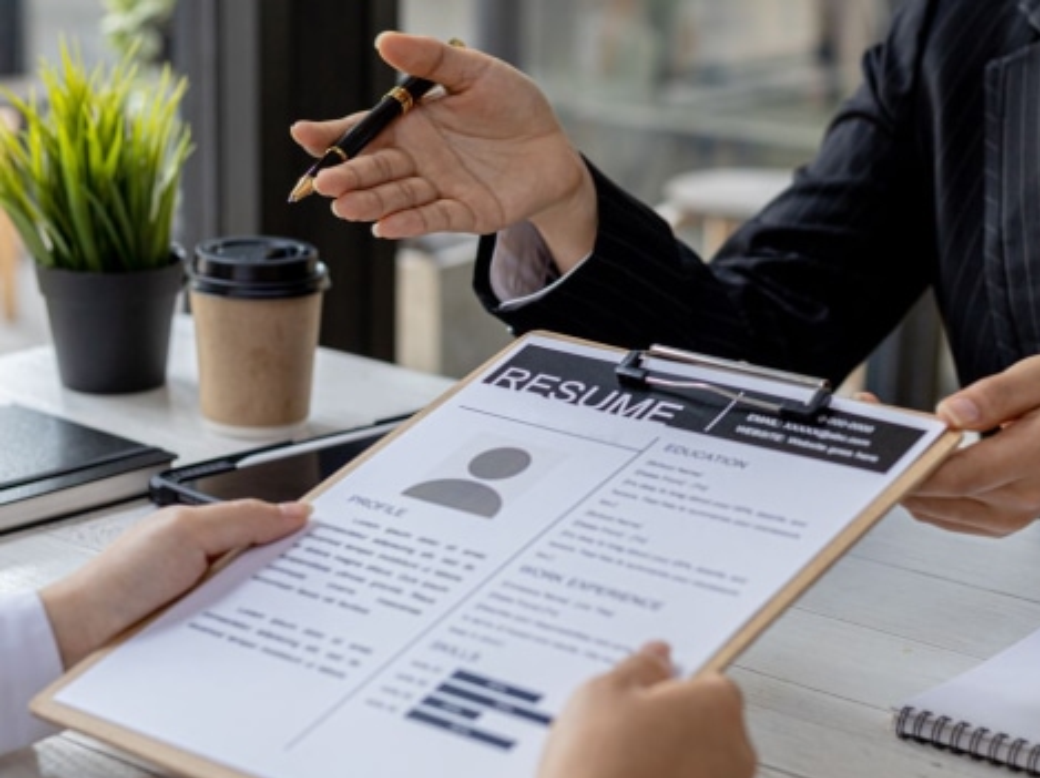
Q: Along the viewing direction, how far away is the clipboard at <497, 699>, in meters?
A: 0.996 meters
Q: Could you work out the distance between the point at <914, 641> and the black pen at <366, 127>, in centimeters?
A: 35.1 centimeters
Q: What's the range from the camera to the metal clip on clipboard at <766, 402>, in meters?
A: 1.119 meters
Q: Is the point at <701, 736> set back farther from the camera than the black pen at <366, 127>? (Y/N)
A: N
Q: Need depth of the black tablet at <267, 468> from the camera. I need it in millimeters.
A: 1325 millimeters
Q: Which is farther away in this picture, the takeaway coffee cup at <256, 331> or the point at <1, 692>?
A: The takeaway coffee cup at <256, 331>
